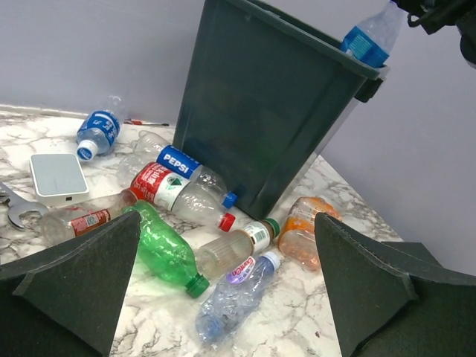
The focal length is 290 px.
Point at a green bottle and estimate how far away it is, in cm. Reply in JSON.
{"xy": [162, 249], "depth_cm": 39.5}
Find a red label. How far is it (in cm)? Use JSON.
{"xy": [83, 224], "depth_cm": 37.1}
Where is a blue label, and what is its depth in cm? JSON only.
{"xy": [177, 161], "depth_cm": 55.8}
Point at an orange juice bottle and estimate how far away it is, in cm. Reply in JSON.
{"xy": [296, 242], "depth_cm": 53.0}
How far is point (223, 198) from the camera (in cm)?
55.8
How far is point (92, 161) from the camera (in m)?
0.545
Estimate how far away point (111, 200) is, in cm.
43.7
